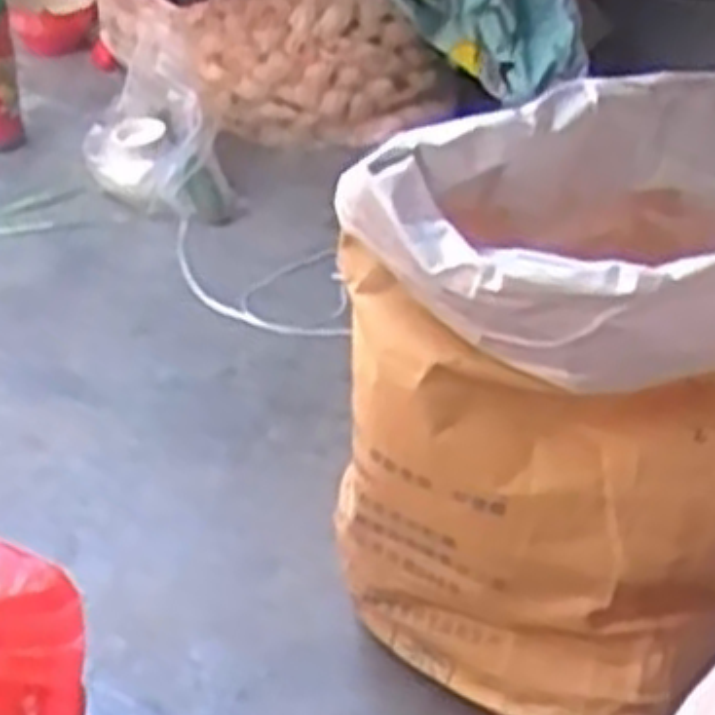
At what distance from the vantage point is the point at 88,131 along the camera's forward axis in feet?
5.130

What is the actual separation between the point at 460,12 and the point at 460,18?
0.014 m

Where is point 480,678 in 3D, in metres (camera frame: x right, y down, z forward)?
(0.087, 0.231, 1.012)

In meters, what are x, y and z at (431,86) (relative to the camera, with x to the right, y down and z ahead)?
(0.089, -0.332, 1.708)

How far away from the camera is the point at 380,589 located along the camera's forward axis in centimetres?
100.5

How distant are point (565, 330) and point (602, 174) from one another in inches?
6.64

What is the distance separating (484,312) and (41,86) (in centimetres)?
112.5

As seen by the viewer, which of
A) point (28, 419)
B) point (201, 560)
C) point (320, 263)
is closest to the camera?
point (201, 560)

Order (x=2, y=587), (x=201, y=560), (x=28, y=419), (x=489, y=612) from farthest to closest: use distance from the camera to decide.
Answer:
(x=28, y=419) → (x=201, y=560) → (x=489, y=612) → (x=2, y=587)

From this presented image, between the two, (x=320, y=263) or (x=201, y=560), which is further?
(x=320, y=263)

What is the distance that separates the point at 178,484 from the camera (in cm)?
125.1

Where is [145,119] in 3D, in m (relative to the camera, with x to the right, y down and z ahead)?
(-0.237, -0.265, 1.531)

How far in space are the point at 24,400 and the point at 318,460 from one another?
0.968ft

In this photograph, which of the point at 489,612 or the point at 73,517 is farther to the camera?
the point at 73,517

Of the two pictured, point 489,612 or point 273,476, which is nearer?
point 489,612

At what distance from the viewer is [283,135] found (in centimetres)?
167.7

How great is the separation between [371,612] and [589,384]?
29.9 centimetres

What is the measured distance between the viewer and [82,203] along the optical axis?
1.570 m

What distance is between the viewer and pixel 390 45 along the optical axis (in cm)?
163.0

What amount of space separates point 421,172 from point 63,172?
0.873m

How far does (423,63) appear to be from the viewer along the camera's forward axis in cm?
168.3

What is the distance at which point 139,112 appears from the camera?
5.208 ft

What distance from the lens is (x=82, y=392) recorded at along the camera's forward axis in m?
1.342
